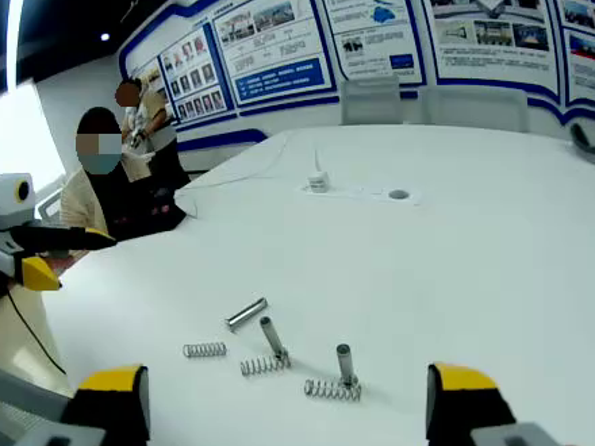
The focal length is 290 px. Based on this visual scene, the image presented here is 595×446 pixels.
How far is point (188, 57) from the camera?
2.804 m

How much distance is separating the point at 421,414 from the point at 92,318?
1.675ft

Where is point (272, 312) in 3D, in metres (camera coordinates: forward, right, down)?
(0.333, -0.030, 0.109)

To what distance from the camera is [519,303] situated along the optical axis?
0.793 ft

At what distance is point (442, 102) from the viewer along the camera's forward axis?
0.869m

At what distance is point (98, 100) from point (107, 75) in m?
0.521

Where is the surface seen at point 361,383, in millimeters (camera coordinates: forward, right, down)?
(227, 60, 146)

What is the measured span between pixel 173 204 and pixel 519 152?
3.018 ft

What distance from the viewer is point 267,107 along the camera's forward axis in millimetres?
2676

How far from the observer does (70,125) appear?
3.181 meters

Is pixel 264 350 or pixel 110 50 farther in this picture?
pixel 110 50

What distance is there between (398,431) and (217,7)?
3.276m

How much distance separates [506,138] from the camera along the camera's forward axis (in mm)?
698

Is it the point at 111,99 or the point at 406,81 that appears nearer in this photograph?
the point at 406,81

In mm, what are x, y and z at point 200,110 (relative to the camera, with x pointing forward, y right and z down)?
(3191, -1183, -1412)

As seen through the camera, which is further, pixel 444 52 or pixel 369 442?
pixel 444 52

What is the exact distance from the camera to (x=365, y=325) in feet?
0.939

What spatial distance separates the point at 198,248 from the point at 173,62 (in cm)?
351.8

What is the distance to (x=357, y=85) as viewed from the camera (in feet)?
6.210

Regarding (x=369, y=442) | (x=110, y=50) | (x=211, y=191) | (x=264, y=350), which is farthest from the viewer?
(x=110, y=50)

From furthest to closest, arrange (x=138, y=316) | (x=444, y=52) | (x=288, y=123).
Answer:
1. (x=288, y=123)
2. (x=444, y=52)
3. (x=138, y=316)

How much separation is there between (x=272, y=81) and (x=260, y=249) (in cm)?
245.3

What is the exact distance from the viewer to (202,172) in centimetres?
385.0
